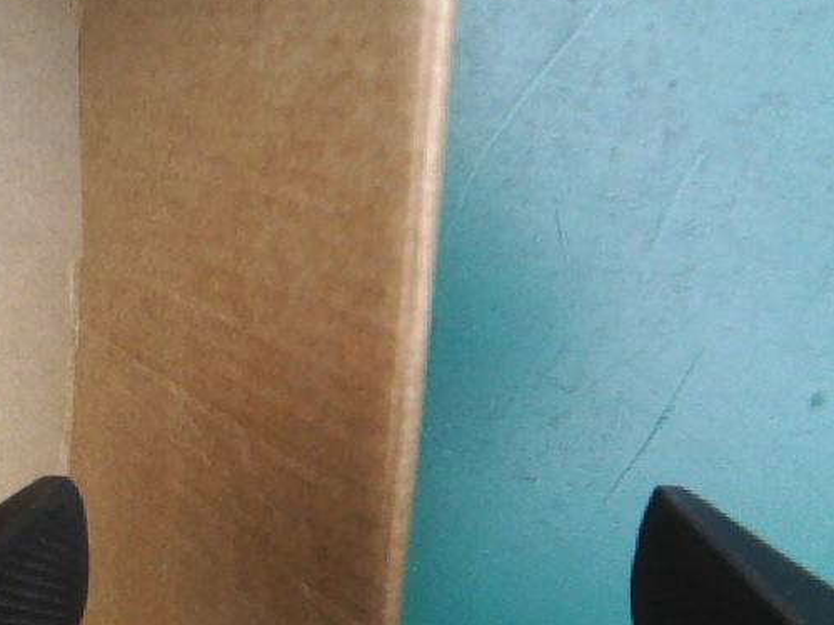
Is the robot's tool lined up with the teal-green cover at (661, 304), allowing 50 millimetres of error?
No

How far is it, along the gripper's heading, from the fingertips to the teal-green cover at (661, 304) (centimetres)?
8.9 centimetres

